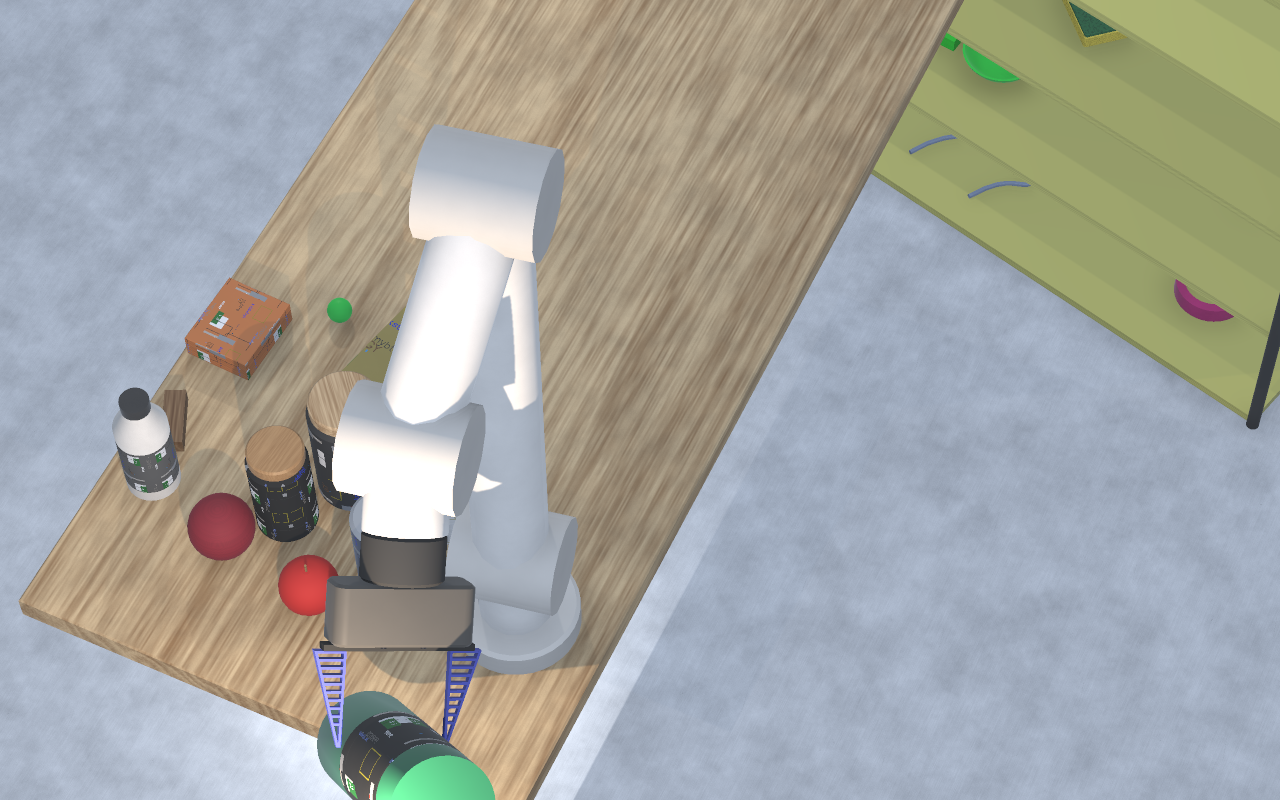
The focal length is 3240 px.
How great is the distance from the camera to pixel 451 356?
2.616m

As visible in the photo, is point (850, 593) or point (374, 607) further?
point (850, 593)

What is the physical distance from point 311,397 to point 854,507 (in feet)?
4.023

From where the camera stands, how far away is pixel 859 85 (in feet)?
11.542

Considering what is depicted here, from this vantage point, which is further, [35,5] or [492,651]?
[35,5]

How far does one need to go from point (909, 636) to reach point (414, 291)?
5.228 ft

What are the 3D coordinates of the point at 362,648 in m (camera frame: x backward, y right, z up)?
(-2.676, -0.229, -0.205)

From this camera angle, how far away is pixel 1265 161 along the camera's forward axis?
3994 mm

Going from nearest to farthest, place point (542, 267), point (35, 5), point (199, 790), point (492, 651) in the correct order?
point (492, 651) < point (542, 267) < point (199, 790) < point (35, 5)

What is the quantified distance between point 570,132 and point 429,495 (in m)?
0.932

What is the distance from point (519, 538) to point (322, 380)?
0.297 m

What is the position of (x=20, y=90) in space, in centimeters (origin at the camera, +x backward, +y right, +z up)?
(-459.0, -87.9, 43.9)

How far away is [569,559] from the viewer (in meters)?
3.063

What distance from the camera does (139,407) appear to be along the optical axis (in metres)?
3.130

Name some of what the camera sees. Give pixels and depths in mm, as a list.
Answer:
- jar [281, 483]: 3116 mm

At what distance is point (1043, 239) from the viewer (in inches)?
173.37

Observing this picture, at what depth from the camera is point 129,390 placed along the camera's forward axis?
3.141 m

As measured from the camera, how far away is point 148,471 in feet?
10.471
